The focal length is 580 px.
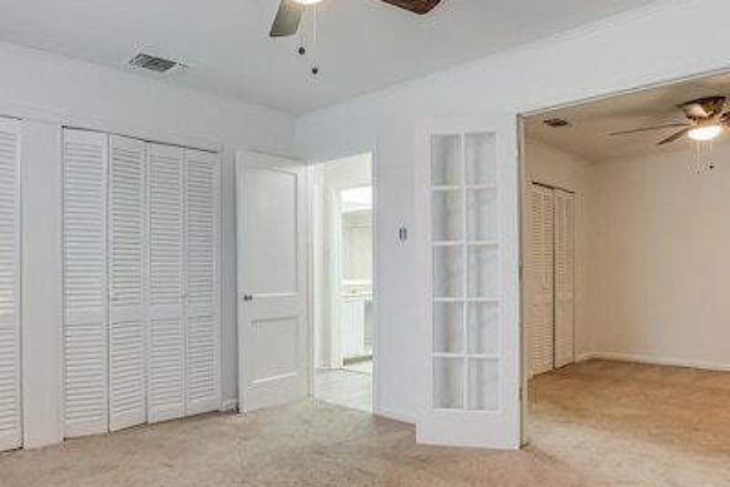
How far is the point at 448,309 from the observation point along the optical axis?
13.0ft

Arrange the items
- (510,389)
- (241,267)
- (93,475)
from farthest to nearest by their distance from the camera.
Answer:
(241,267)
(510,389)
(93,475)

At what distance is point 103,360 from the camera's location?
12.5 ft

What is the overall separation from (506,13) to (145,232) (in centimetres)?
275

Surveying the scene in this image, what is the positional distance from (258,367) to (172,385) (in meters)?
0.72

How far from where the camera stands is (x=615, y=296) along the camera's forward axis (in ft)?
24.8

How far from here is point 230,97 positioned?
4.66 metres

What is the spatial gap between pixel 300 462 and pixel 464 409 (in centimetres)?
115

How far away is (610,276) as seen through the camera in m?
7.61

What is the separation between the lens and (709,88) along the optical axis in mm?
4734

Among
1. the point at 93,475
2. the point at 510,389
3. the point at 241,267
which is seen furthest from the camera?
the point at 241,267

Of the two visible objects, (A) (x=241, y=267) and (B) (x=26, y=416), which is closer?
(B) (x=26, y=416)

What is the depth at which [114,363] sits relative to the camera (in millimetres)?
3868

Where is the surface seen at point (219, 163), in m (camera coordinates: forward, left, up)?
(4.60, 1.19, 0.65)

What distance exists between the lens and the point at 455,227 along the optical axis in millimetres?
3951

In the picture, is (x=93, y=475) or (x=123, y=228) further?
(x=123, y=228)

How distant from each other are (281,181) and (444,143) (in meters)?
1.55

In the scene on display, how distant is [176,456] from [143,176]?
6.56 feet

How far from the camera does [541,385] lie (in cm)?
585

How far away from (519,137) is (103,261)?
2.90 metres

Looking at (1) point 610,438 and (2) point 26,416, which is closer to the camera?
(2) point 26,416

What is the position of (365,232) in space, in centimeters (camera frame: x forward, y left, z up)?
(808, 2, 14)

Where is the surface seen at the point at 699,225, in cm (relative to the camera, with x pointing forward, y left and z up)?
(702, -369, 18)
